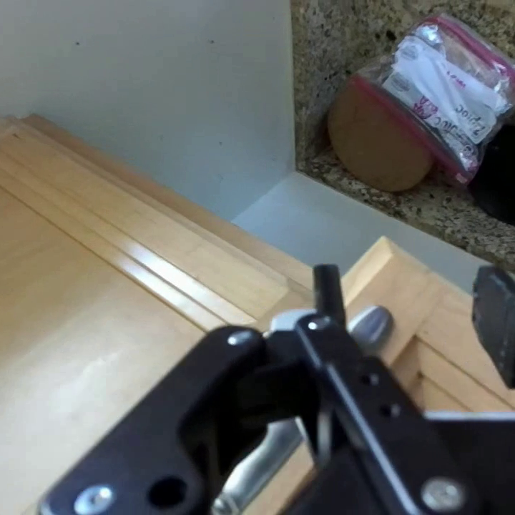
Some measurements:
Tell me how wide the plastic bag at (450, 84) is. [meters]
0.167 m or so.

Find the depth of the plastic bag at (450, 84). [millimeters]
The plastic bag at (450, 84) sits about 662 mm away.

